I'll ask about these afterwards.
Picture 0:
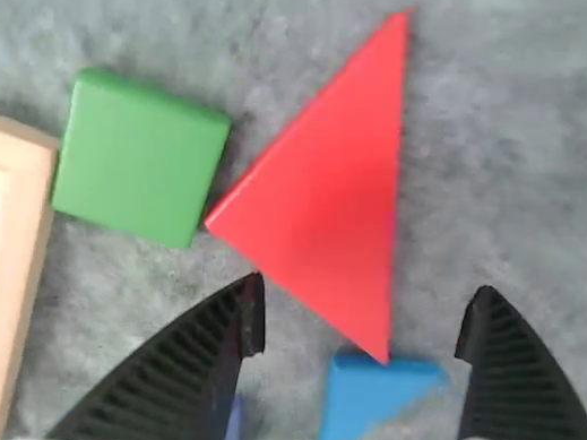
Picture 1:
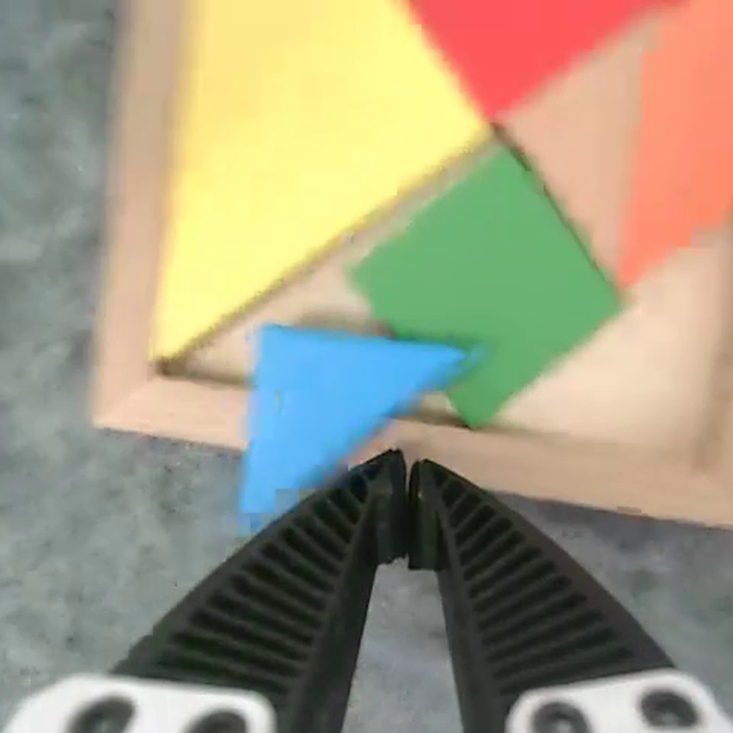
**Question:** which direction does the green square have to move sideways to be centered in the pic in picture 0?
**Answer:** right

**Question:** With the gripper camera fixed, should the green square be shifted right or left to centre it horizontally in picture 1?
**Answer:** left

